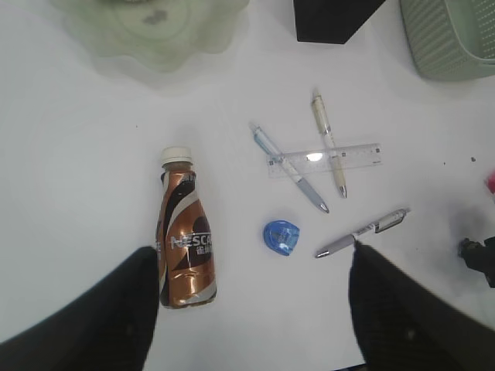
Say whether the arm needs to shift left or right to align with the Nescafe coffee bottle at (184,251).
[A] right
[B] left
B
After a 0.2 m push forward along its pointing axis, is the end effector still shy of the white cap at (172,154)?
[A] No
[B] Yes
B
Report the depth value at the Nescafe coffee bottle at (184,251).
[A] 0.829 m
[B] 0.557 m
[C] 0.373 m
C
